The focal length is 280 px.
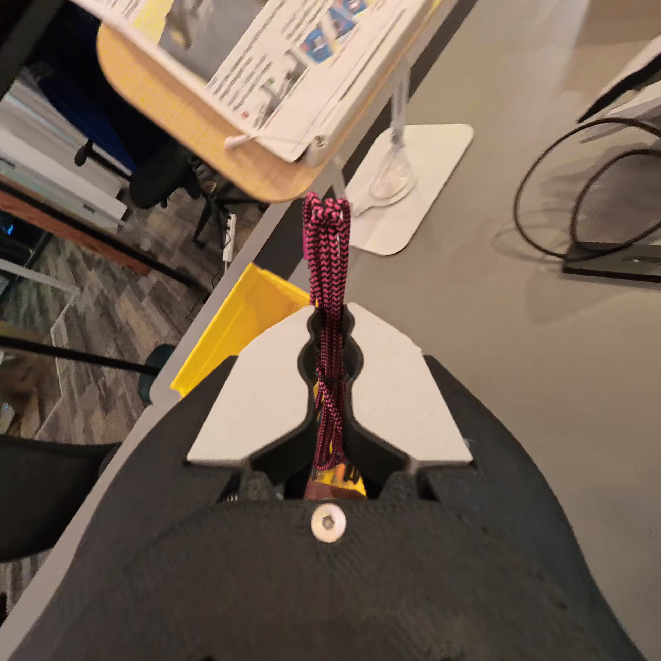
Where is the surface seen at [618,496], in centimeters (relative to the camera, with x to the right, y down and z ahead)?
(22.7, 13.1, 21.9)

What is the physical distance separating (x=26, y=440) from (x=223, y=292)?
26.66 inches

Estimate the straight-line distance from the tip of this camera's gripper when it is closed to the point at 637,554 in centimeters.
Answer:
29.4

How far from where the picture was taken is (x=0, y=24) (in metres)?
0.91

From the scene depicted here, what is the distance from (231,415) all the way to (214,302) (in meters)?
0.57

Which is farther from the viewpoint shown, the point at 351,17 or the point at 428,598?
the point at 351,17

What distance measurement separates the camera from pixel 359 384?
0.08 m

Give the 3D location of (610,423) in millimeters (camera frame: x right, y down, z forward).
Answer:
(237, 79, 234)

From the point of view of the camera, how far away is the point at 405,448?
6.5 cm

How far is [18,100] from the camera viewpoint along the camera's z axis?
2595 mm

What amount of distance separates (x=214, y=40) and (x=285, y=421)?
0.37m

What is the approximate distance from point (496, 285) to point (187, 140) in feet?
1.19

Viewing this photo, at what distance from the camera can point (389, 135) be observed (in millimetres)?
480

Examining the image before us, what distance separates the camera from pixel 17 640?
57.4 centimetres

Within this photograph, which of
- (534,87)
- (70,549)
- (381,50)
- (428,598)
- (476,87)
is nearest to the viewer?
(428,598)

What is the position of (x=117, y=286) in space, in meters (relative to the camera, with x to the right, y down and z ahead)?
(-2.087, -0.426, 2.714)

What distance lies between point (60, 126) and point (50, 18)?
2783 millimetres

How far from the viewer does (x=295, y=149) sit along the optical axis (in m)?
0.27

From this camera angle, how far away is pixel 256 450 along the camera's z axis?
0.212 ft

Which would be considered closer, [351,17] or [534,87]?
[351,17]

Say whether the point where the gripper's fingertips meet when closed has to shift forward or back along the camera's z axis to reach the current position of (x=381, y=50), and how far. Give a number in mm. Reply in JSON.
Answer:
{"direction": "forward", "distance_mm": 126}

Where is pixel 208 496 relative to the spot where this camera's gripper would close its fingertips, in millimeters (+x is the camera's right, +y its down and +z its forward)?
(-25, 44, -86)

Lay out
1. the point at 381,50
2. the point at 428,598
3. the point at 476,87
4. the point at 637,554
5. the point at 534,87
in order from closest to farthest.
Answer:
the point at 428,598
the point at 637,554
the point at 381,50
the point at 534,87
the point at 476,87

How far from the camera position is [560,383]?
0.26 m

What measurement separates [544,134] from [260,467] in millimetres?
483

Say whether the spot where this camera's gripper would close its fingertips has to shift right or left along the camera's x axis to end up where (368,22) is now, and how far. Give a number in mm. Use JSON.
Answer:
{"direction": "right", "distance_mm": 37}

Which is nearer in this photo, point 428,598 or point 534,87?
point 428,598
